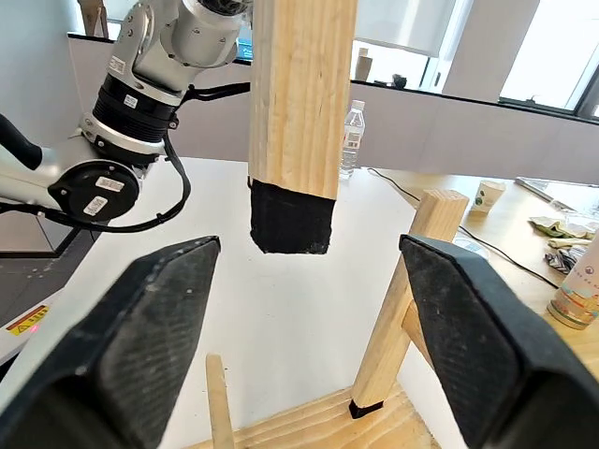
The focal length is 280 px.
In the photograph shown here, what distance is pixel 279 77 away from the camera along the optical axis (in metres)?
0.100

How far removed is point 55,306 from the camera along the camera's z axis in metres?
0.364

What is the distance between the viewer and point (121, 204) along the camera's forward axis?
0.938 feet

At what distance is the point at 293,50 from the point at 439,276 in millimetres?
88

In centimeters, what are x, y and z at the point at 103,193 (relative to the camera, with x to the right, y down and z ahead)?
(-19.2, -4.0, 27.1)

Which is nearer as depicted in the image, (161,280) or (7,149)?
(161,280)

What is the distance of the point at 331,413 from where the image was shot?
299 millimetres

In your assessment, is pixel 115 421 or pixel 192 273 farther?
pixel 192 273

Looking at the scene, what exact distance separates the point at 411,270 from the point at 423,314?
1.6 centimetres

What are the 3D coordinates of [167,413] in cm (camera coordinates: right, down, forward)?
(-3.3, 4.3, 6.9)

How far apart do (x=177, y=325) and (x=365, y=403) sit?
273mm

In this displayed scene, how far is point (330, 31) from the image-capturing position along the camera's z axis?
0.099 metres

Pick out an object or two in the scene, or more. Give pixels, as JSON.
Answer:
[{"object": "water bottle", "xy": [353, 126]}]

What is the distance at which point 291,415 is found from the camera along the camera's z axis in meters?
0.294

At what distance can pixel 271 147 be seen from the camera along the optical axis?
0.107 m

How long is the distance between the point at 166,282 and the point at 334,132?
8.3 cm

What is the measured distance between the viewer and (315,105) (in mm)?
107

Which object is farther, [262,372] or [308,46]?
[262,372]
